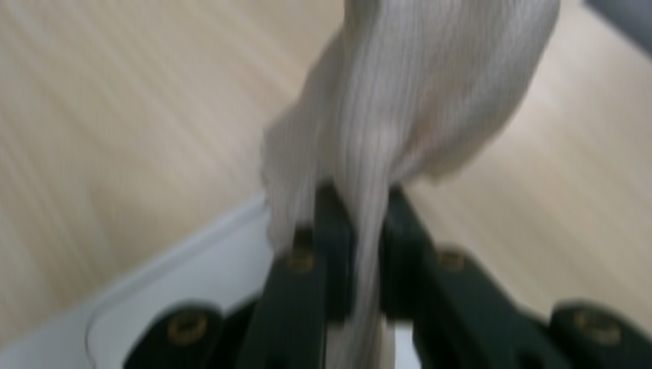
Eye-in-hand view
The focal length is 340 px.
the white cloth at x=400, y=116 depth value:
79 mm
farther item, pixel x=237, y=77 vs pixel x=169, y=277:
Pixel x=237, y=77
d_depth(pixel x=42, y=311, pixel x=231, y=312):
68 mm
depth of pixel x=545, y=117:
216 mm
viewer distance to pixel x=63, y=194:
148 mm
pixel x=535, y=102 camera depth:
220 mm
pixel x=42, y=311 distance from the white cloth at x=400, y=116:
154 mm
